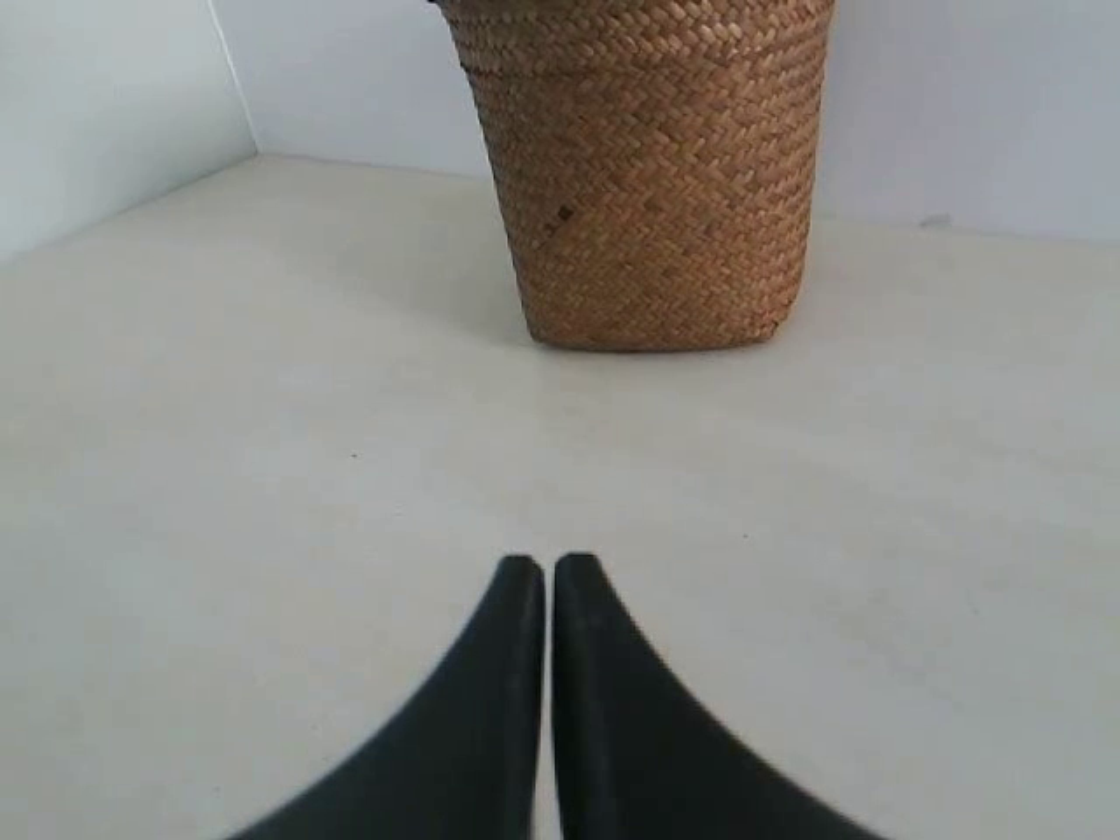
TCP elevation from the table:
20 centimeters
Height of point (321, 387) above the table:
0 centimeters
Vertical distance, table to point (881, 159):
6 centimeters
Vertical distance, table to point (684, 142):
14 centimeters
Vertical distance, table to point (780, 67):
17 centimeters
